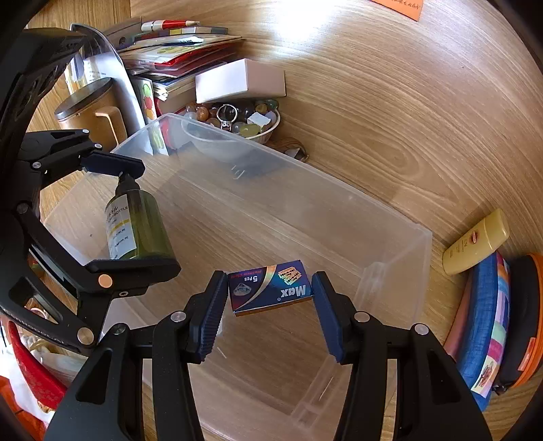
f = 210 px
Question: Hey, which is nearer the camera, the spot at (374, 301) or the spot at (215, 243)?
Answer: spot at (374, 301)

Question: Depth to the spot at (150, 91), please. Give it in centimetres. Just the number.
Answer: 16.4

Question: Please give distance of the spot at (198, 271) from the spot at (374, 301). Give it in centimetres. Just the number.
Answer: 15.3

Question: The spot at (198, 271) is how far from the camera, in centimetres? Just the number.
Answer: 17.2

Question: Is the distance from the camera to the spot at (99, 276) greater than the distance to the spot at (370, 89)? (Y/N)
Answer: N

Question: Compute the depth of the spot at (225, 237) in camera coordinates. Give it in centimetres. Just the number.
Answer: 19.2

